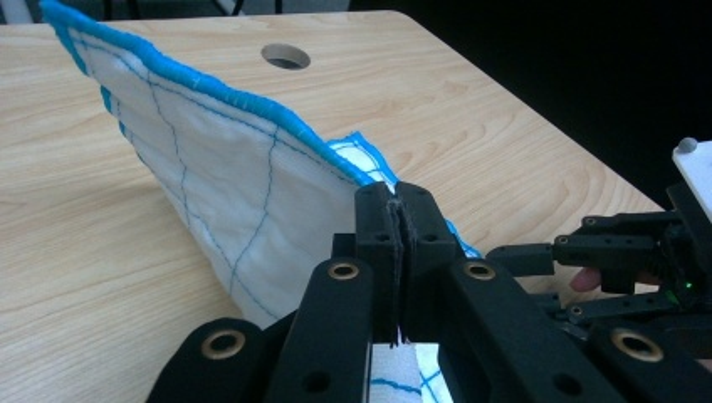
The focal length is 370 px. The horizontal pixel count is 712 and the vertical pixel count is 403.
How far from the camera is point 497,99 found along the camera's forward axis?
1.438ft

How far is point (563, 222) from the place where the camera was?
315 mm

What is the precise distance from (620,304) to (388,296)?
0.168 m

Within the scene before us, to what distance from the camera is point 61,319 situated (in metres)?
0.167

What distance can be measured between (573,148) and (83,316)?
0.460 m

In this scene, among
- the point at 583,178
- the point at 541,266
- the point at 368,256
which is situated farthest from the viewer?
the point at 583,178

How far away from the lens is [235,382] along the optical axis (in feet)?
0.163

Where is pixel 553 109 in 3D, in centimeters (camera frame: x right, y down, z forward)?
(36.0, -16.8, 66.3)

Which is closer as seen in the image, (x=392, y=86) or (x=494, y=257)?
(x=494, y=257)

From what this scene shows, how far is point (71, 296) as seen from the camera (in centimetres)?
17.5

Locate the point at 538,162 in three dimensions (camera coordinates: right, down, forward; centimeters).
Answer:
(18.5, -4.1, 37.0)

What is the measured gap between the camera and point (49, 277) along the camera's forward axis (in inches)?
7.00

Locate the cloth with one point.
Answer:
[227,183]

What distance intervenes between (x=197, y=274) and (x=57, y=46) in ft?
0.796

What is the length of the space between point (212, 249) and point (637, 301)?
21.9 centimetres

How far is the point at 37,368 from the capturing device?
0.504 feet

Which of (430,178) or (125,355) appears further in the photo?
(430,178)

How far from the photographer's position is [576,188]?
1.173ft
